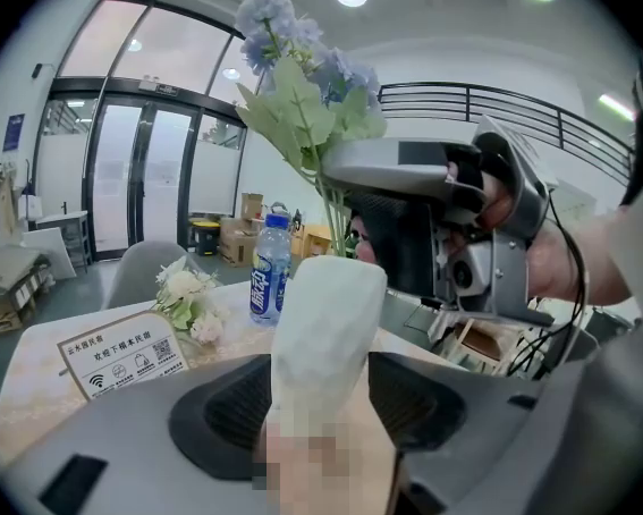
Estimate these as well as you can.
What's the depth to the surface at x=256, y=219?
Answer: 2.882m
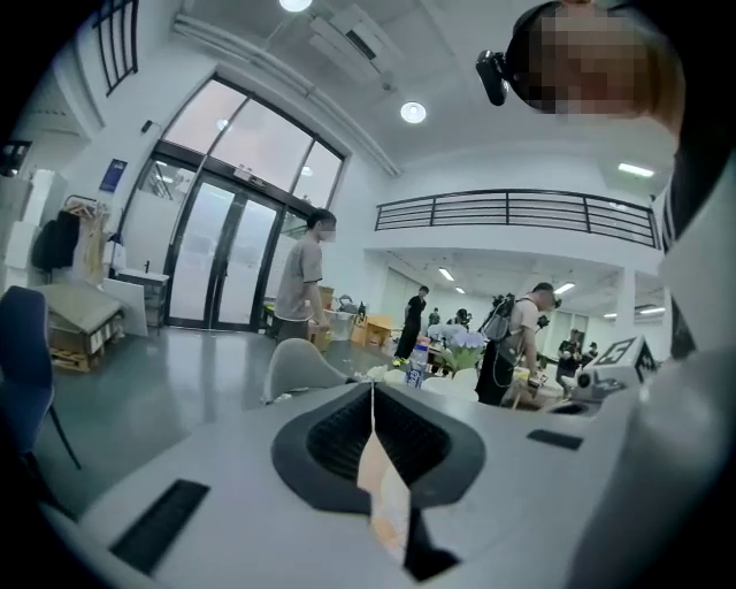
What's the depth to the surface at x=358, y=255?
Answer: 4.337m
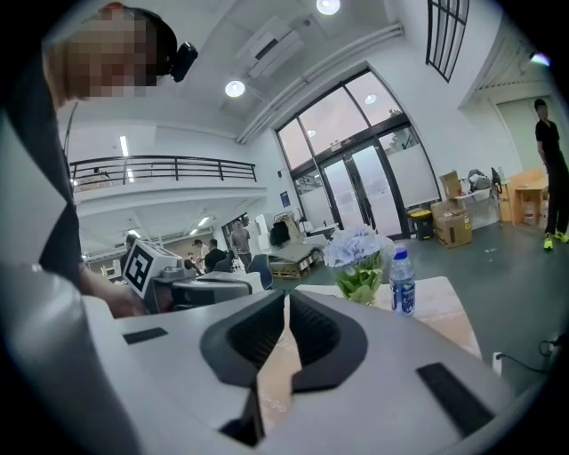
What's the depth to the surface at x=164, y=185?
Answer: 2.343m
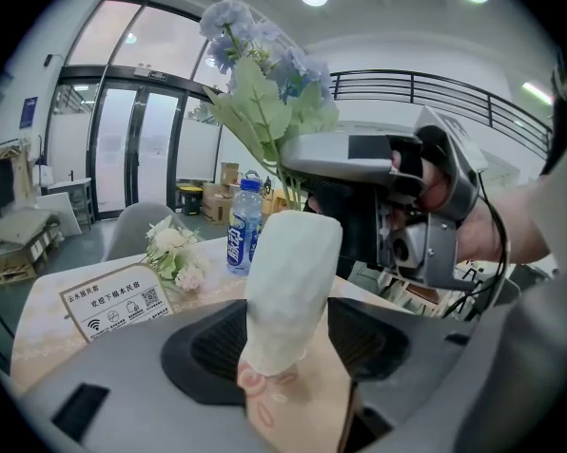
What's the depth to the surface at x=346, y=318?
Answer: 0.080m
